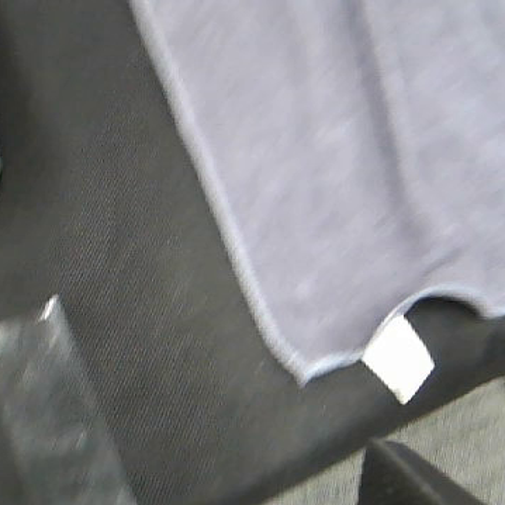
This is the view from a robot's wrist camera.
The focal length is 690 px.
(1) width of the small white tag at [398, 358] (millimeters)? A rough figure will do.
Solution: ~35 millimetres.
(2) How far is the small white tag at [398, 358] from where the picture was taken (millimeters)? A rough figure will do.
Solution: ~374 millimetres.
